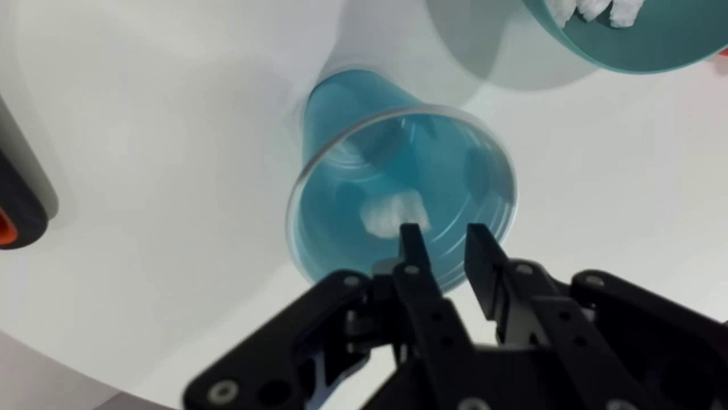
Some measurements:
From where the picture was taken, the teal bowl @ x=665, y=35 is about 23.4 centimetres away.
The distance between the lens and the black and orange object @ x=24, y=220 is 22.1 centimetres.
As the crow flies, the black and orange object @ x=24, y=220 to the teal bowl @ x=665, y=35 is 36.3 centimetres.
